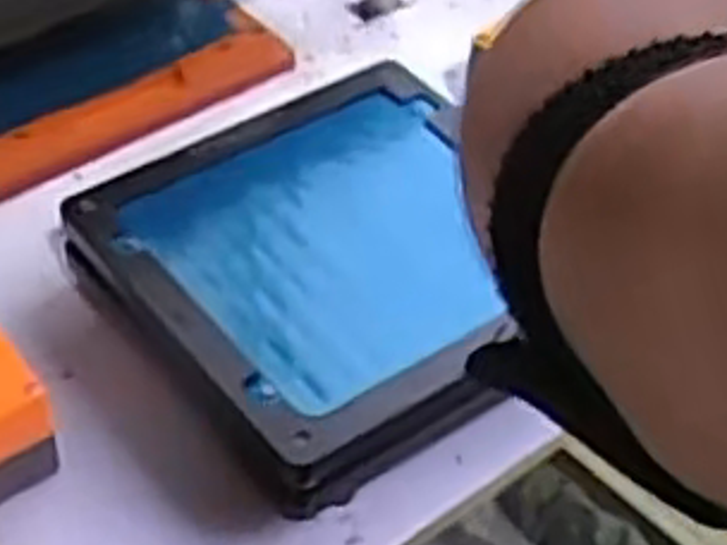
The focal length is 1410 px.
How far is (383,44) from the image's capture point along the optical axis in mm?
970

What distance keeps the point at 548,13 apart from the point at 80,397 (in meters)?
0.486

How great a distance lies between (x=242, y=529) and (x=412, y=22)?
1.434ft

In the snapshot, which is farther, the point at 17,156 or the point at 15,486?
the point at 17,156

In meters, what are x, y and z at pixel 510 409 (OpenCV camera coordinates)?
(0.076, 0.071, 0.729)

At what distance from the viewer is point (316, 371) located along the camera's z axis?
0.677 m

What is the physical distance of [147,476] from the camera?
2.306 feet

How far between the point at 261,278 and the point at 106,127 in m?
0.194

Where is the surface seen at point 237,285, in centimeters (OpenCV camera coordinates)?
(-6.5, 0.7, 72.0)

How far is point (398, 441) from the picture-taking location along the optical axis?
680 millimetres

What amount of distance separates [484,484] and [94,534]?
194 mm

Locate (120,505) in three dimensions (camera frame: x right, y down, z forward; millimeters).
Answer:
(-120, 115, 688)

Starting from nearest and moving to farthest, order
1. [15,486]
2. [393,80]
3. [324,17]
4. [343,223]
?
[15,486]
[343,223]
[393,80]
[324,17]

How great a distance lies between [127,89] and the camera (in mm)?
864

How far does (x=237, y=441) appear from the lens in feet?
2.376

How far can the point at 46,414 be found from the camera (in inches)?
26.00

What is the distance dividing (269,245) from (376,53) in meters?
0.267

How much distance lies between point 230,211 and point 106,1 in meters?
0.159

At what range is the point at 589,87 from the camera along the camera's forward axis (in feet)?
0.759

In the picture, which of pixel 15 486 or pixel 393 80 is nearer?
pixel 15 486

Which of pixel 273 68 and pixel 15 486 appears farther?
pixel 273 68

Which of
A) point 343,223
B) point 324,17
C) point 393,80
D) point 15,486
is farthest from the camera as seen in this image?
point 324,17

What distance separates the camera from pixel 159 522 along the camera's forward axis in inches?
26.90
